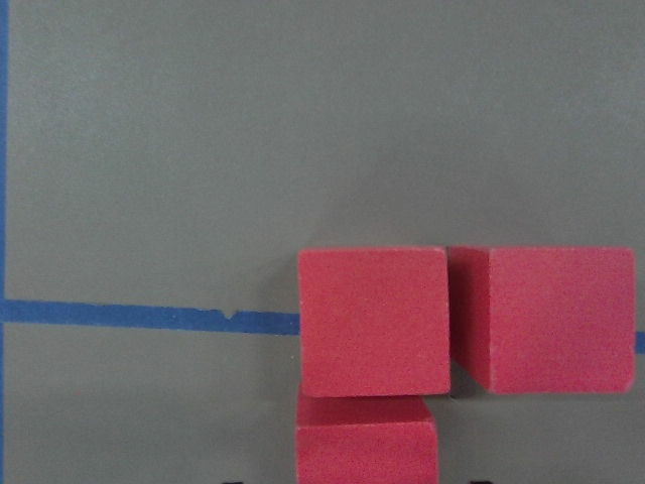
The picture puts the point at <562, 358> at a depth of 15.9 cm.
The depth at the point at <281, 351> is 20.8 cm.
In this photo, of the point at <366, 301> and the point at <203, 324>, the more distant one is the point at <203, 324>.
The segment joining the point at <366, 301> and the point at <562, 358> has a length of 6.9 cm.
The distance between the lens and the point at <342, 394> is 15.9 cm.
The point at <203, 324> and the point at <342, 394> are 7.8 cm apart.
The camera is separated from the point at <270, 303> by 20.7 cm.
